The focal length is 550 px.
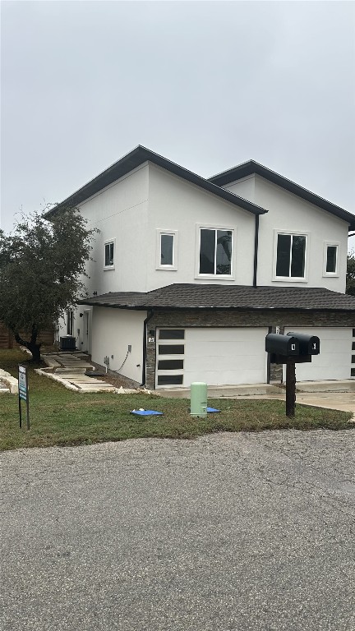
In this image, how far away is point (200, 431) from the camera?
939 centimetres

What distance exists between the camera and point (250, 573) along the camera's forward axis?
4574 mm

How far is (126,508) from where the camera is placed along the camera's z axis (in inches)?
232

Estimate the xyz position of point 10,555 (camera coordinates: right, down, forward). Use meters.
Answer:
(-1.47, 2.11, 4.82)

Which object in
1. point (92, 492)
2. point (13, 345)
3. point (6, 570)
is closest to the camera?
point (6, 570)

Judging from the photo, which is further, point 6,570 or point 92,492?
point 92,492

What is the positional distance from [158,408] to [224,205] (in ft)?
33.7

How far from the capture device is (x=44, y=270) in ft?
70.0

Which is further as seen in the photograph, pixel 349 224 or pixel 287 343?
pixel 349 224

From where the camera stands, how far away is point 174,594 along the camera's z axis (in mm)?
4242

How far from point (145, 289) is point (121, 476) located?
1238 centimetres

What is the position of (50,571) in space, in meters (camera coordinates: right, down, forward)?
(-1.05, 2.12, 4.54)

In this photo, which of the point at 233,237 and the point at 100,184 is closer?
the point at 233,237

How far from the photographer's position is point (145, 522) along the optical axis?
5551mm

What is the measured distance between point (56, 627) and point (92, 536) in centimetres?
139

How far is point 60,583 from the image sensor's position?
436cm

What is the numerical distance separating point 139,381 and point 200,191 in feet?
23.3

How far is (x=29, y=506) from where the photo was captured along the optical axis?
19.4 ft

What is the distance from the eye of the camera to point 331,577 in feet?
15.0

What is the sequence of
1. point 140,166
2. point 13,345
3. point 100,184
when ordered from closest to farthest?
point 140,166 → point 100,184 → point 13,345

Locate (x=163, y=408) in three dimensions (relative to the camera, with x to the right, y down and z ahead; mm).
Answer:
(-293, 2018, 11859)

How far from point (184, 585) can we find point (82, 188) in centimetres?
2254

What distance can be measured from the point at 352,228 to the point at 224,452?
17.3 metres
